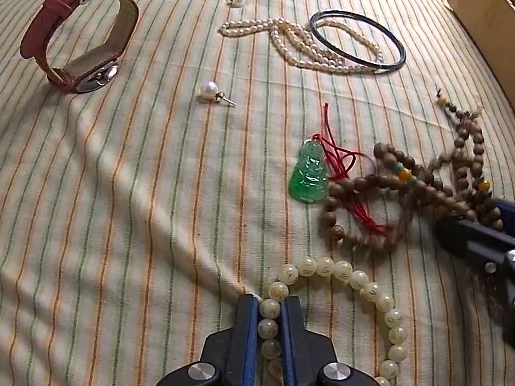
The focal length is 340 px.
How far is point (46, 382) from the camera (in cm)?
9.6
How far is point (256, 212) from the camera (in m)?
0.138
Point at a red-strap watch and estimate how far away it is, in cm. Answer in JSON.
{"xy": [86, 73], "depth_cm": 14.7}
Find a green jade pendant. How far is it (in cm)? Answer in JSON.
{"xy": [308, 184], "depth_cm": 14.4}
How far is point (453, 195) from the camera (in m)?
0.156
